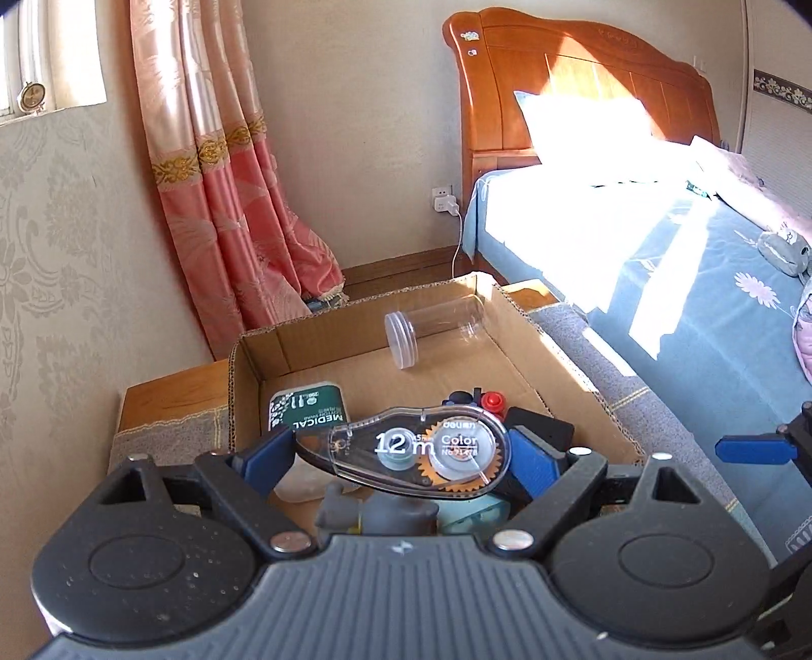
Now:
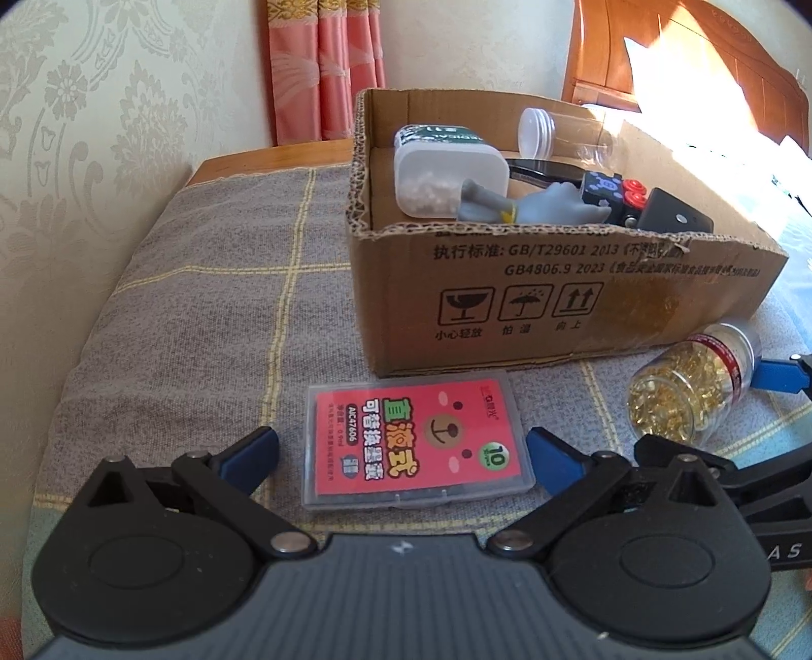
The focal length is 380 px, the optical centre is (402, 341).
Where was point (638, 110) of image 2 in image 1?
[538, 162]
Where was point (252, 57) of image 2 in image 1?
[149, 231]
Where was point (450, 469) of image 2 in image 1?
out of view
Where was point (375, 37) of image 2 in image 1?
[266, 164]
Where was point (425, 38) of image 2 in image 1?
[318, 143]
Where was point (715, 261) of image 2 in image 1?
hidden
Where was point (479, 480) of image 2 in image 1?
out of view
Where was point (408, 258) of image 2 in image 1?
hidden
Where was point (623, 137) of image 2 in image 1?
[494, 306]
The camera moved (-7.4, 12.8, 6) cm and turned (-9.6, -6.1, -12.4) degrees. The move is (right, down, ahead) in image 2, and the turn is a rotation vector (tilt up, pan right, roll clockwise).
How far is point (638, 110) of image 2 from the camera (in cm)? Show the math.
In image 1: (538, 162)
Lens distortion: too large to triangulate
Depth ≈ 95.5 cm
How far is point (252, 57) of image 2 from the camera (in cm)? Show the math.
In image 1: (149, 231)
Lens distortion: too large to triangulate
Depth ≈ 50.5 cm
